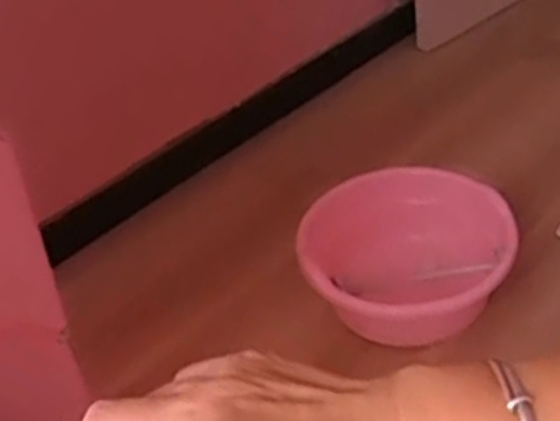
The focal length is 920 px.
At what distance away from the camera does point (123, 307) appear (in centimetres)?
211.1

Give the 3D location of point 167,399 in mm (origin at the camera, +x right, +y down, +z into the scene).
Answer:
(-40, 68, 334)

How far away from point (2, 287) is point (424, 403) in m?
1.081

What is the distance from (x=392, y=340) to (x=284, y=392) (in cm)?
136.3

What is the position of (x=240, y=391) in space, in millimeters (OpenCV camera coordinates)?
(-14, 64, 329)

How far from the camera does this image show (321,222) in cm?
183.9

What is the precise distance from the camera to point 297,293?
2.203 m

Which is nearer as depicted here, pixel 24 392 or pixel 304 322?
pixel 24 392

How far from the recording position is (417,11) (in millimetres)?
2832

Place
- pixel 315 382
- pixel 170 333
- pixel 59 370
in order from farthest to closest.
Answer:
pixel 170 333
pixel 59 370
pixel 315 382

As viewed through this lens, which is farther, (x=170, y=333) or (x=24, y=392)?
(x=170, y=333)

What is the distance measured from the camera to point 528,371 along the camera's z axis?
0.319 metres

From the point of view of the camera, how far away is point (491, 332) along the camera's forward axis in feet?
5.649

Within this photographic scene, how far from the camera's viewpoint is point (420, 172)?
180.4 centimetres

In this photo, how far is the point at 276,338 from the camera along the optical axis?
2229mm

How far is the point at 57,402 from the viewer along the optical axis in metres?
1.398

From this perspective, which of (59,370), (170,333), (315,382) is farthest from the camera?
(170,333)

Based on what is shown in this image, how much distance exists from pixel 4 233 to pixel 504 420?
1053 mm

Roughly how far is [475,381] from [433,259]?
4.876 feet

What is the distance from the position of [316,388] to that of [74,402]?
3.707ft

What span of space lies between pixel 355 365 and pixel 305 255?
53.0 centimetres

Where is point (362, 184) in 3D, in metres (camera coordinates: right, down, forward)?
(0.165, -0.051, 1.817)

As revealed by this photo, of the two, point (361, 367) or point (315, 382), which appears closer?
point (315, 382)
